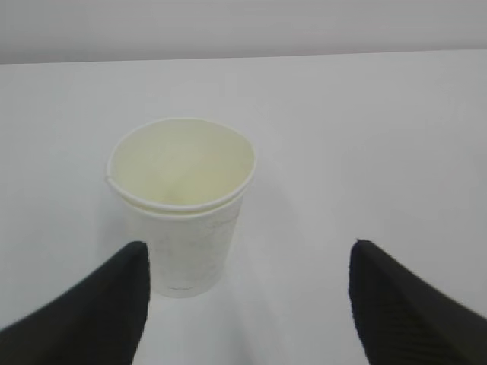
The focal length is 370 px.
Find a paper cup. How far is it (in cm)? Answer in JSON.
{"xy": [179, 172], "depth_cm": 22.8}
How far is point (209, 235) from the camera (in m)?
0.182
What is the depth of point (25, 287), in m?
0.212
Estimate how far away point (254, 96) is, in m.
0.409
